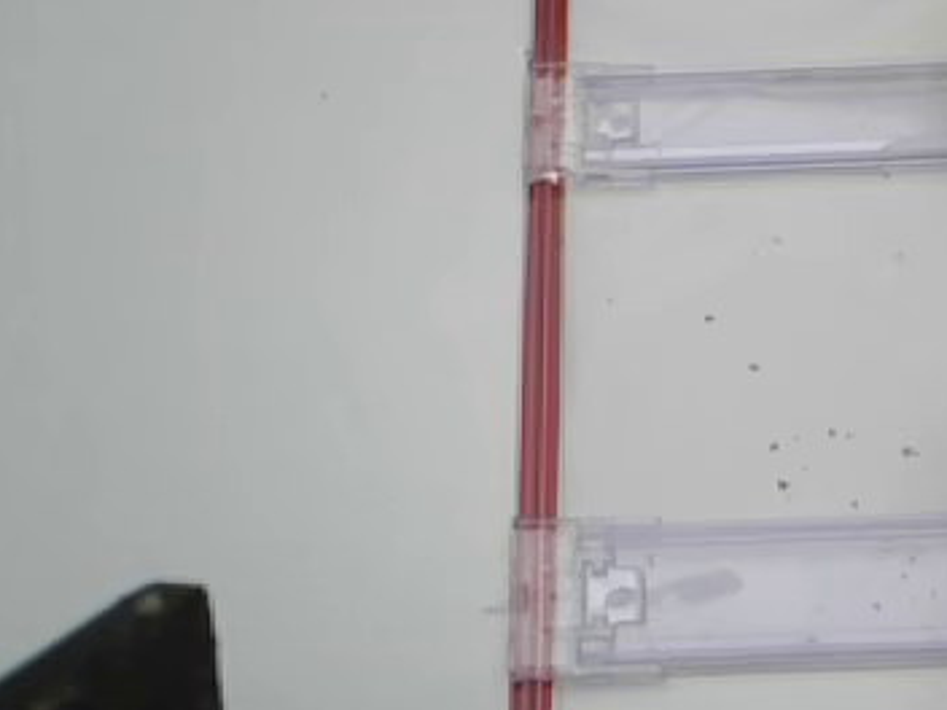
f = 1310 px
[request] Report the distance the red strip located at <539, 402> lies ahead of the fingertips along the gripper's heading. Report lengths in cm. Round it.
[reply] 21 cm
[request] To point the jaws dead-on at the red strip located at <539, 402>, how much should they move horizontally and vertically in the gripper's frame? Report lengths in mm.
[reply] 32 mm left, 64 mm down
